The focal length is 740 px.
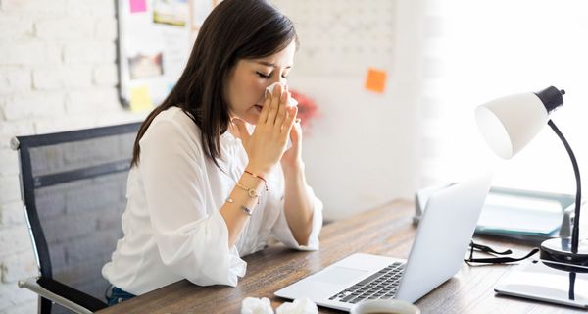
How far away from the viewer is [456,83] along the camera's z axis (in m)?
2.80

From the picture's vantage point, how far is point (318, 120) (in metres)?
3.14

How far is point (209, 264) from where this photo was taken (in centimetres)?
137

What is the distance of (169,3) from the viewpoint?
2592 mm

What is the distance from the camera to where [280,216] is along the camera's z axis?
175 centimetres

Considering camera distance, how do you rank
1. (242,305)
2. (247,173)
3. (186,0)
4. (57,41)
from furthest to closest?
(186,0) > (57,41) > (247,173) > (242,305)

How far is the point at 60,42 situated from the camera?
2211 millimetres

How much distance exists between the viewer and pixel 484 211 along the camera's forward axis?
1.93m

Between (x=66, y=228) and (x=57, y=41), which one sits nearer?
(x=66, y=228)

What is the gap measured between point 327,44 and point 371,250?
156 centimetres

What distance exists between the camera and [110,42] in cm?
238

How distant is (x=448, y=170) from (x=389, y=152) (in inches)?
10.2

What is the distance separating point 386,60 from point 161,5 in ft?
3.06

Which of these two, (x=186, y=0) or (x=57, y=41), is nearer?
(x=57, y=41)

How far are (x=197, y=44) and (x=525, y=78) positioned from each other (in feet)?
4.88

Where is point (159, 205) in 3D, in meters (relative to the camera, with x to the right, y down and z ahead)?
(-0.26, 0.09, 1.43)

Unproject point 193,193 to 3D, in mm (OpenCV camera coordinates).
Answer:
(-198, 73, 1454)

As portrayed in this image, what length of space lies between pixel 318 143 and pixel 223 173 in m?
1.56

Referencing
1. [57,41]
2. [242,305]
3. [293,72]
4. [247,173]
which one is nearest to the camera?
[242,305]

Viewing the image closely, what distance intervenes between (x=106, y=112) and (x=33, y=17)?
0.40 metres

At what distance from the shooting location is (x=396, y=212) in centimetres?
203

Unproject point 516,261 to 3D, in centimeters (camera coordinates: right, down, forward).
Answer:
(48, 22, 158)
